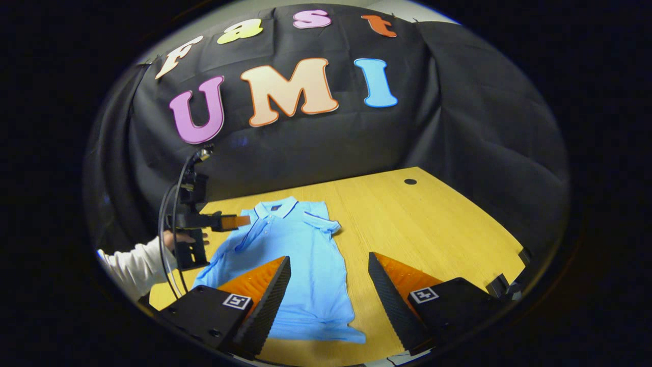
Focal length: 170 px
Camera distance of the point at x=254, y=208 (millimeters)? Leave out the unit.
589
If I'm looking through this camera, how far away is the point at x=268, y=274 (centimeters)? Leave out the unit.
10.4
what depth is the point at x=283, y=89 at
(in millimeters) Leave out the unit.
516
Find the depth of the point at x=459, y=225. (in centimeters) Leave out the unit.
31.8
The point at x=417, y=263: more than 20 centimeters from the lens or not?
Yes.
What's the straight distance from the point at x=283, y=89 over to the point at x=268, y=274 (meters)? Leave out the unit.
0.670
